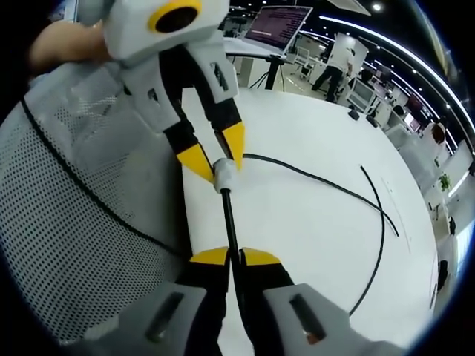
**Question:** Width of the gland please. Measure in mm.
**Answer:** 18 mm

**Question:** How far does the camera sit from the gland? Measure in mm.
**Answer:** 130 mm

